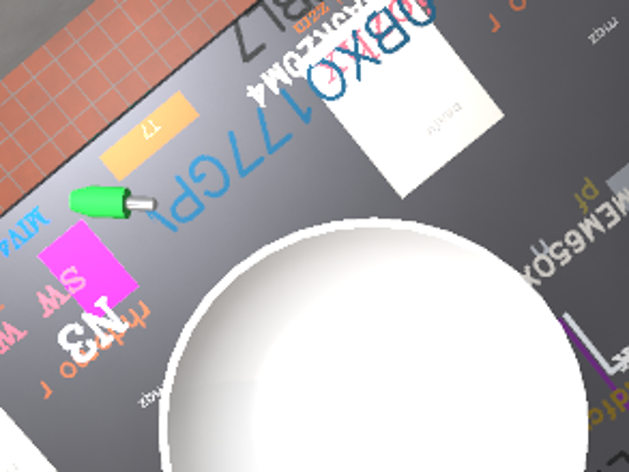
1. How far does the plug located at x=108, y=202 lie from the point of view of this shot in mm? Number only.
352
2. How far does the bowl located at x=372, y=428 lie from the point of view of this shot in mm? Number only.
352
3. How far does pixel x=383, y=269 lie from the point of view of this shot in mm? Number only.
339
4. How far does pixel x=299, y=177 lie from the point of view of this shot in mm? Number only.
355
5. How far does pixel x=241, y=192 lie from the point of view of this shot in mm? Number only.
358
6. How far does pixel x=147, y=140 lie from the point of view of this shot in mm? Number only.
362
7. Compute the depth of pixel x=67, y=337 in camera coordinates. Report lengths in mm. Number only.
369
